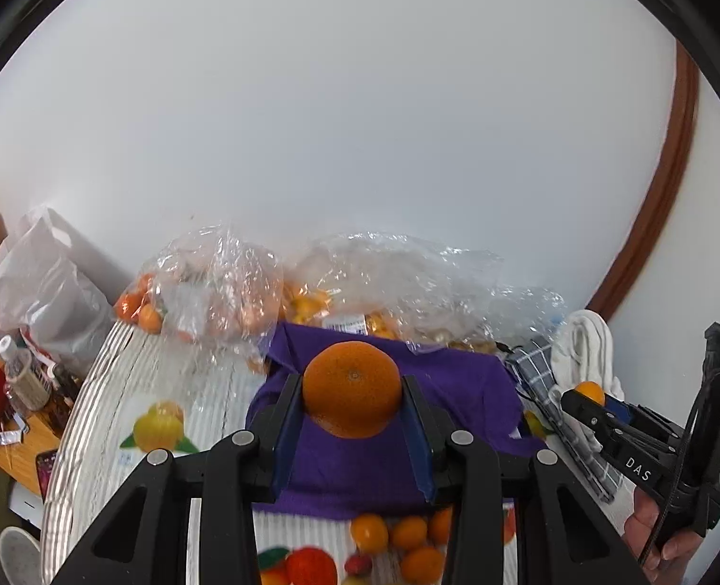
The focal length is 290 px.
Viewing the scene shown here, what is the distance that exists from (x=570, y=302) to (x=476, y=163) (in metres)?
0.443

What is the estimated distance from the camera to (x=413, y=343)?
1.219ft

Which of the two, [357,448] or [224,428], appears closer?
[224,428]

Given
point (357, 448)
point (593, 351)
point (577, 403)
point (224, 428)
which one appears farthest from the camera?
point (593, 351)

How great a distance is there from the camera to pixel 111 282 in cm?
39.1

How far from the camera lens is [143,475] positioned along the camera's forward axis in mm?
50

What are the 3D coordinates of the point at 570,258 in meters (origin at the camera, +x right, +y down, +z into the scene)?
(0.442, -0.077, 0.496)

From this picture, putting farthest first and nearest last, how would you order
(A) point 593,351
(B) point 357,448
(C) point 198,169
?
(A) point 593,351 → (C) point 198,169 → (B) point 357,448

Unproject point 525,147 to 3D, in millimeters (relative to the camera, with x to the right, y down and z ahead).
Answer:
(255, -227, 360)

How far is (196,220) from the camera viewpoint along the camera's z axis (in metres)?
0.367

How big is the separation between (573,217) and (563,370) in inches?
11.24

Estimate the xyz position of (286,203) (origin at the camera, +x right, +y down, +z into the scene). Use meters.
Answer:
(-0.099, -0.121, 0.377)

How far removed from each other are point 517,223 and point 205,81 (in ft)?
1.685

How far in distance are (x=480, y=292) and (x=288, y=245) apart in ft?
0.954

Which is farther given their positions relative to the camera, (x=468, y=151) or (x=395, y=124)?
(x=468, y=151)

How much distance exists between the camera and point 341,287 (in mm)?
375

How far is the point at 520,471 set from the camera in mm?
61

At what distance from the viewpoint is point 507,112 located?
328 mm

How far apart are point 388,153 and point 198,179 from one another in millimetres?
258

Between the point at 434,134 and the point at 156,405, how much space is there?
465mm

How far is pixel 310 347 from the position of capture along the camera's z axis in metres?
0.346

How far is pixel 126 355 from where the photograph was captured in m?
0.261

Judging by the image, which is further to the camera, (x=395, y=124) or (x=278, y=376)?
(x=395, y=124)
